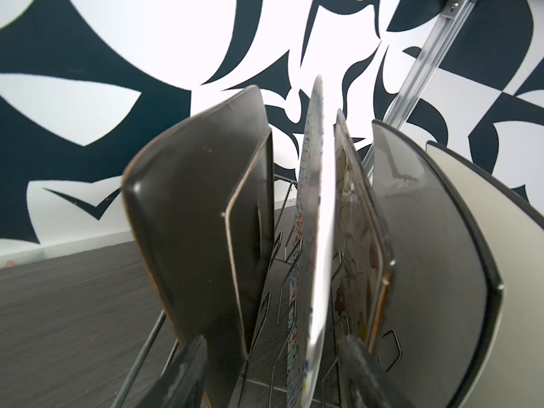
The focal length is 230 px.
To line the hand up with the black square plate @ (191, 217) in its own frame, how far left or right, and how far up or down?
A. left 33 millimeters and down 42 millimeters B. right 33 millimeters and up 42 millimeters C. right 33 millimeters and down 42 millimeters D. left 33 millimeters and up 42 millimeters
D
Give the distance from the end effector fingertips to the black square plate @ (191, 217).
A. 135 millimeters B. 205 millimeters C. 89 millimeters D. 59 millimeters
D
